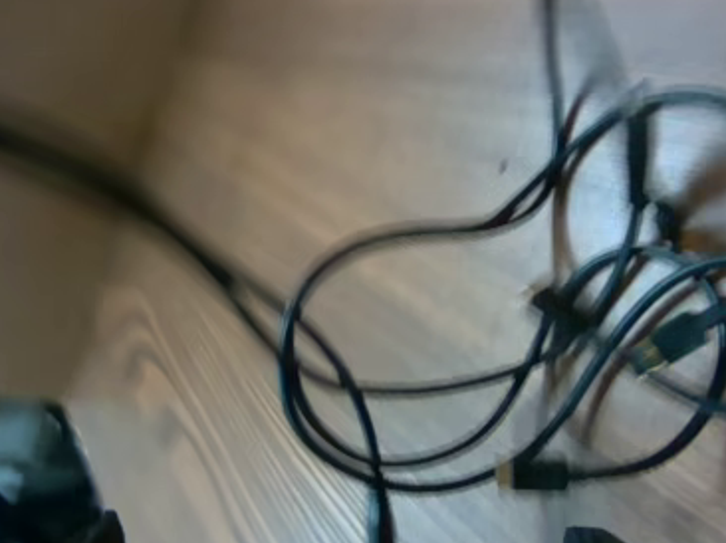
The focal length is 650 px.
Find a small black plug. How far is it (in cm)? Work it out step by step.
Pixel: (677, 339)
Endpoints: (632, 359), (703, 324)
Size in the image = sqrt((703 - 632)**2 + (359 - 324)**2) = 79 px
Real size ~ 3.3 cm
Distance = focal length * real size / size in the image = 650 * 3.3 / 79 = 27.2 cm
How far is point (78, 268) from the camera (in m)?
0.852
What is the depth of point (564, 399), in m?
0.317
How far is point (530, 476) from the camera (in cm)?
32.4
